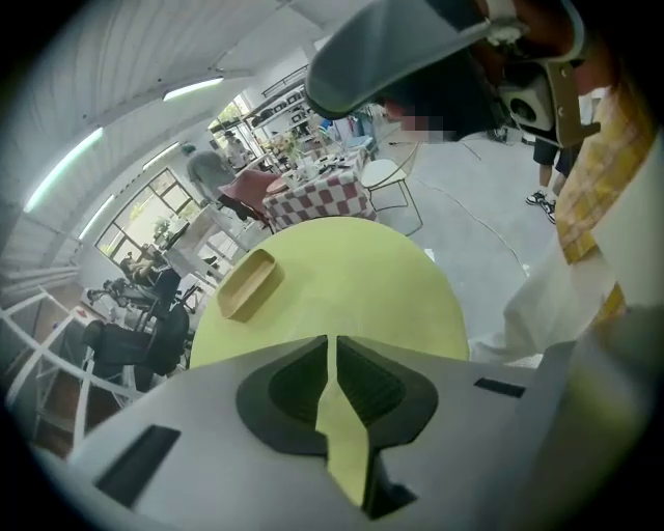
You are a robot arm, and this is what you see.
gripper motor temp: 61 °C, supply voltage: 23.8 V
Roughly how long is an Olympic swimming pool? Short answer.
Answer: 50 metres
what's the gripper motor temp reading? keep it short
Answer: 61 °C
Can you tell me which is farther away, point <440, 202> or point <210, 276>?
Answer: Point <210, 276>.
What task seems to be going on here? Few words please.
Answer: Probably picking up the tan tray
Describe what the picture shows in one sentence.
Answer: A gripper's wide-angle view of a round yellow-green table with a tan rectangular tray on it, in a bright white room with people, chairs and a checkered tablecloth in the background.
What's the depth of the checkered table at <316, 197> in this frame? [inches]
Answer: About 33.2 in.
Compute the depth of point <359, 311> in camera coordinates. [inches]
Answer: About 9.5 in.
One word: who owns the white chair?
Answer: Unknown
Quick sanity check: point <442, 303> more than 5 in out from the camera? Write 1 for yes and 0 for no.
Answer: 1
